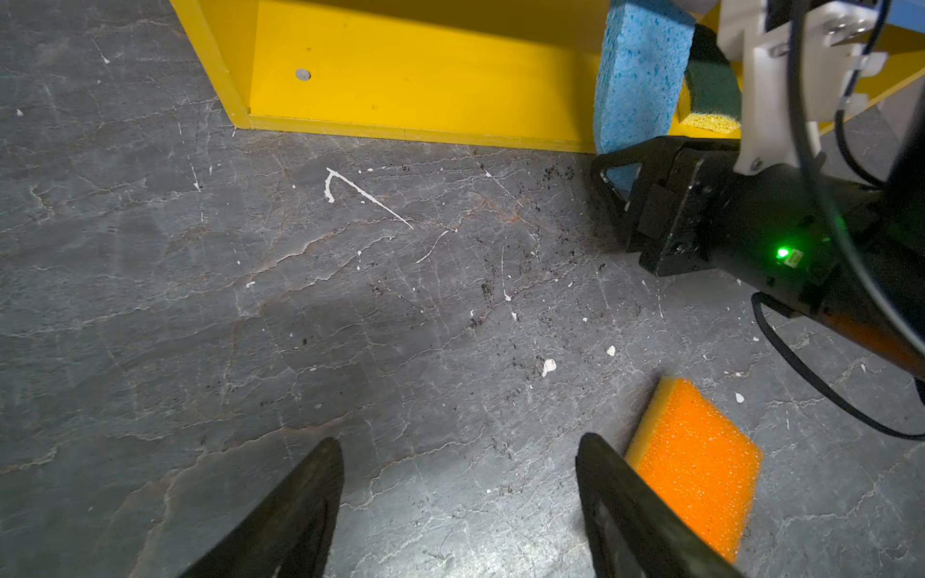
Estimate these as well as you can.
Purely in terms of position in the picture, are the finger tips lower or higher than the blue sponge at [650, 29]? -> lower
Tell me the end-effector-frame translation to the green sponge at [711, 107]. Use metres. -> 0.240 to the right / 0.082 up / 0.276 forward
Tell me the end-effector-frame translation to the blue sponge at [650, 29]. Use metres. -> 0.133 to the right / 0.129 up / 0.206 forward
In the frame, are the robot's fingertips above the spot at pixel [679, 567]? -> yes
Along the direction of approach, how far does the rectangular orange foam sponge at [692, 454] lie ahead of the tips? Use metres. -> 0.069
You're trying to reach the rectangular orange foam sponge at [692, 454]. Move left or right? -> right
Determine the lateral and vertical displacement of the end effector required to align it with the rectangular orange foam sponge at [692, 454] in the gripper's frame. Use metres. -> 0.144 to the right / 0.095 down
